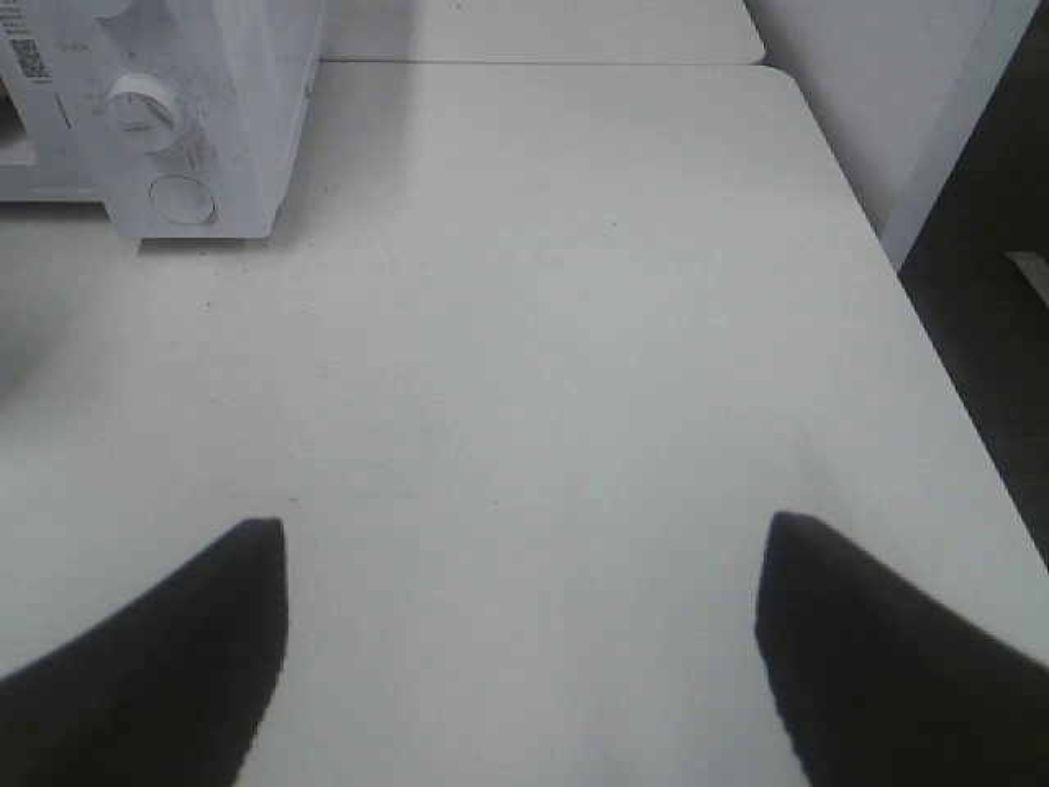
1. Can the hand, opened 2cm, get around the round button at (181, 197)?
no
